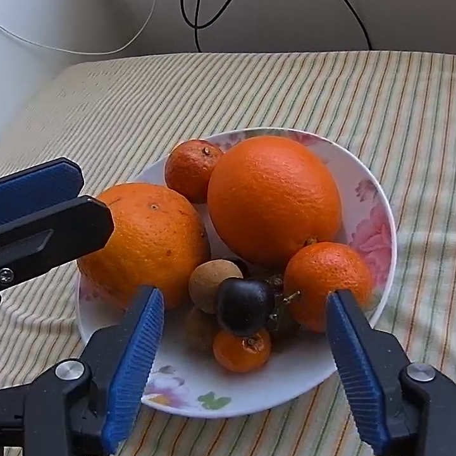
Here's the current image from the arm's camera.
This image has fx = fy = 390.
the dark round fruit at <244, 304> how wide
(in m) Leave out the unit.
0.024
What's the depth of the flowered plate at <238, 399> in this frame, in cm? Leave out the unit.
14.6
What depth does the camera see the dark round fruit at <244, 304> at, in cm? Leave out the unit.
14.6
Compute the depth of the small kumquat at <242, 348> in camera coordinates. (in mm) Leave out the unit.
153
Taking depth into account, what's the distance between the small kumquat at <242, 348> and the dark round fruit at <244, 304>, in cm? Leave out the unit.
2.2
